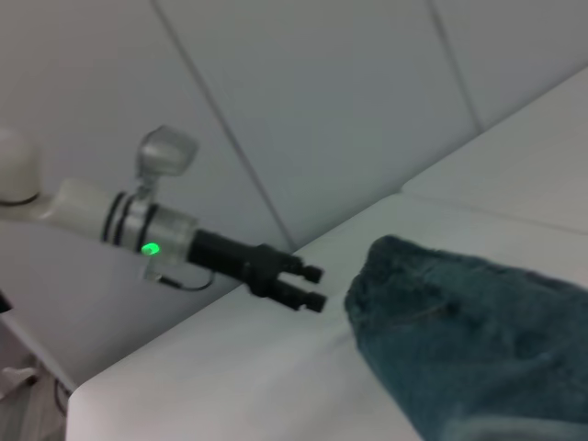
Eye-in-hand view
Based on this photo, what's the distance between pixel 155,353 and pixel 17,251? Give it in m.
Close to 0.238 m.
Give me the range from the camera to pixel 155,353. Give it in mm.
Depth: 814 mm.
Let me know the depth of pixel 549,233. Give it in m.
Close to 0.612 m.
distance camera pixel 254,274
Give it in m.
About 0.571 m from the camera.
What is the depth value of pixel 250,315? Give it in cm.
Roughly 77.8 cm.
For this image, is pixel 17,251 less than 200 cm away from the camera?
yes
